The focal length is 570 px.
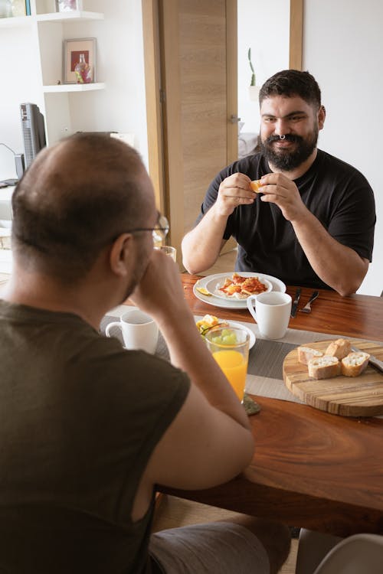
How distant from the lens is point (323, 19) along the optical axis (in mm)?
3279

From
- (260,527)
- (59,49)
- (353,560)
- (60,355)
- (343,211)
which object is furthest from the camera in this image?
(59,49)

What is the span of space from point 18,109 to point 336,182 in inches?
116

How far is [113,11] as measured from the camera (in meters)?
3.87

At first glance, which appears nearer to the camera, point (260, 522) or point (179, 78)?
point (260, 522)

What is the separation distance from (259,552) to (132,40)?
11.7 ft

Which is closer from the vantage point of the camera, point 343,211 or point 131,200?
point 131,200

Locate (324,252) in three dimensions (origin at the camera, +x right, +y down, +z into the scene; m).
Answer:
(0.43, -0.11, 1.83)

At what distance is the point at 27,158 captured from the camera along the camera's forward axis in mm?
4027

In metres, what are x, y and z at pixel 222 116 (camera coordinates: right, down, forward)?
(0.26, -1.45, 4.80)

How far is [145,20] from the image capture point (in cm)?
378

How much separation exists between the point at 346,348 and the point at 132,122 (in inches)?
125

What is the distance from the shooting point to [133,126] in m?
4.07

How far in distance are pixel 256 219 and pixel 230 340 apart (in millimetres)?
1022

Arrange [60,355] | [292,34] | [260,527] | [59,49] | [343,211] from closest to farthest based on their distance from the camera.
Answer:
[60,355], [260,527], [343,211], [292,34], [59,49]

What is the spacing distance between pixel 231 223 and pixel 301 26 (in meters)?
1.78

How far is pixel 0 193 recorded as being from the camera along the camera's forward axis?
12.9 feet

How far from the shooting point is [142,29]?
3814mm

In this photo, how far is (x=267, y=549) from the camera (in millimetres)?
1144

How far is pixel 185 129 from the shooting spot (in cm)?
433

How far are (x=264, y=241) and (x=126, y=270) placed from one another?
4.55 ft

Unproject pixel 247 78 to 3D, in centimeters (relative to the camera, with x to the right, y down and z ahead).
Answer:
(77, -288, 779)

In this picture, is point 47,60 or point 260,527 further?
point 47,60
